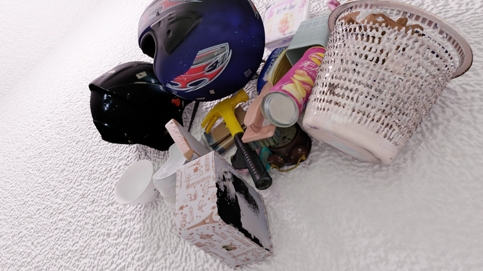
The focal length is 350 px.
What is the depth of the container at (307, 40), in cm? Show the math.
Edges: (285, 54), (329, 29)
Physical span ≈ 11.1 cm
Span in the image = √((329 - 285)² + (54 - 29)²) = 51 px
Distance from the camera = focal length × physical span / span in the image = 350 × 11.1 / 51 = 76.2 cm
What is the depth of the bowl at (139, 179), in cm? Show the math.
Edges: (136, 161), (136, 204)
Physical span ≈ 10.4 cm
Span in the image = 204 - 161 = 43 px
Distance from the camera = focal length × physical span / span in the image = 350 × 10.4 / 43 = 84.7 cm
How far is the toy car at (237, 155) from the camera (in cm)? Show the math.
Edges: (246, 126), (231, 164)
Physical span ≈ 8.5 cm
Span in the image = √((246 - 231)² + (164 - 126)²) = 41 px
Distance from the camera = focal length × physical span / span in the image = 350 × 8.5 / 41 = 72.6 cm
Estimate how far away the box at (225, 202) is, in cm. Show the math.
Edges: (166, 127), (268, 227)
Physical span ≈ 25.7 cm
Span in the image = √((268 - 166)² + (227 - 127)²) = 143 px
Distance from the camera = focal length × physical span / span in the image = 350 × 25.7 / 143 = 62.9 cm
